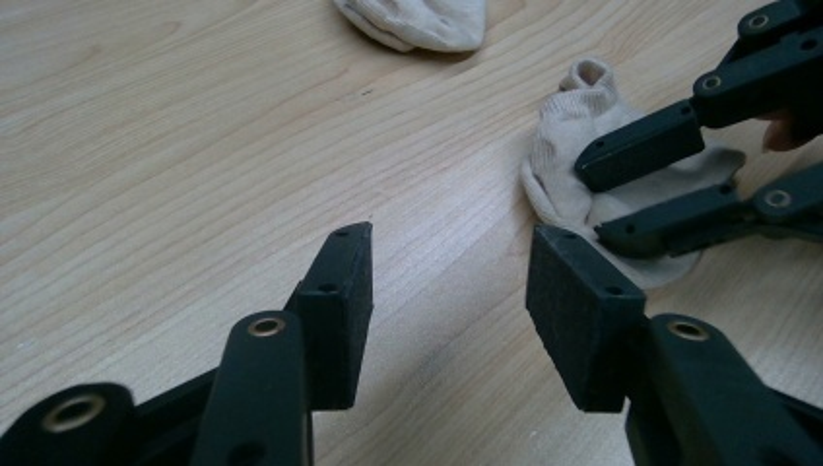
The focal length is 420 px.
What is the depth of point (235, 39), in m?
0.228
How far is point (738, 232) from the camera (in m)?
0.125
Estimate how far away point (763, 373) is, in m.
0.135
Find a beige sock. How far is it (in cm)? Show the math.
Location: (435, 24)
Endpoints: (358, 26), (484, 26)
Span in the image = 484 − 358 = 126 px
Real span ≈ 6.7 cm
Distance from the camera = focal length × real span / span in the image = 420 × 6.7 / 126 = 22.3 cm
